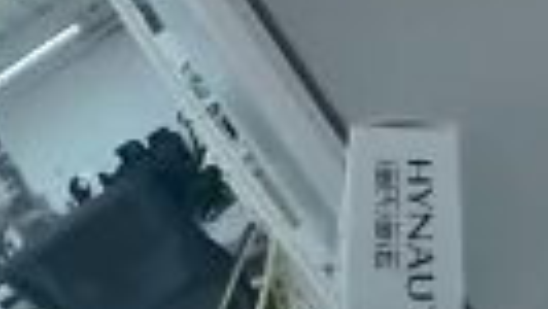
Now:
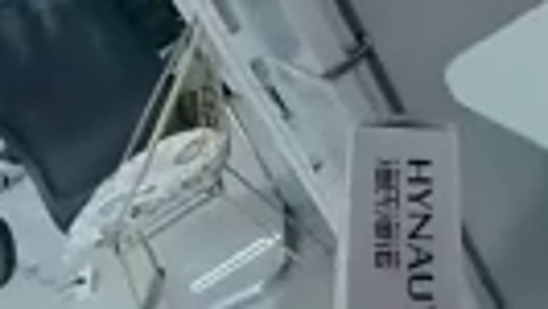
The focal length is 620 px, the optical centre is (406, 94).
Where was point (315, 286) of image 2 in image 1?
out of view
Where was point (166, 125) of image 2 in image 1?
out of view
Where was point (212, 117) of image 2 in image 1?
out of view
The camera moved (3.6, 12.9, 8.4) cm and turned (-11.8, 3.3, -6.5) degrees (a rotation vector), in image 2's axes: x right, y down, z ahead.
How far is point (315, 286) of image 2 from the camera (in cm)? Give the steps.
Same point in image 1: out of view, so can't triangulate
Depth by eye ≈ 157.9 cm
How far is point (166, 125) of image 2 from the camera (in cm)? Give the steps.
Same point in image 1: out of view, so can't triangulate
Depth by eye ≈ 150.3 cm
